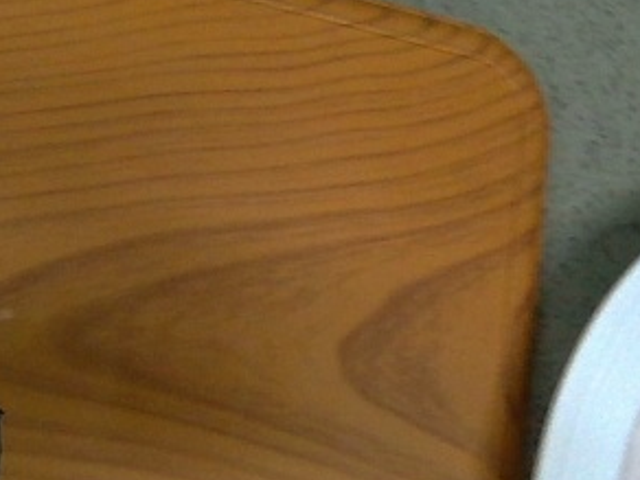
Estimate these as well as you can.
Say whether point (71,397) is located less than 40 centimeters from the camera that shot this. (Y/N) Y.
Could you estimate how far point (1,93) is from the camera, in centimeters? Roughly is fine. 22
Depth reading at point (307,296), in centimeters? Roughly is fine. 24
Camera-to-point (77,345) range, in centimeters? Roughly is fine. 22
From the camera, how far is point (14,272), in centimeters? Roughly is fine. 22
